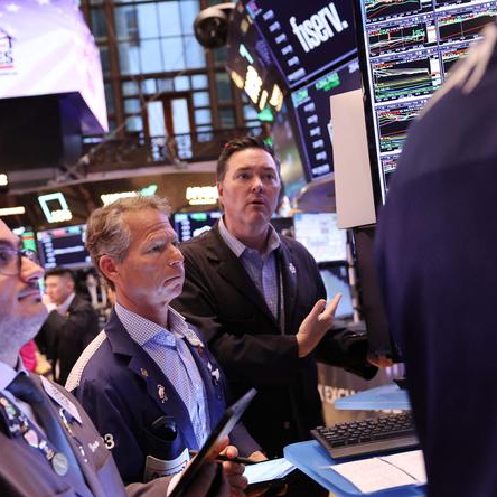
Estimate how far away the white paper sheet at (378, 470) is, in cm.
145.2
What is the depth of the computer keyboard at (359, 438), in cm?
170.3
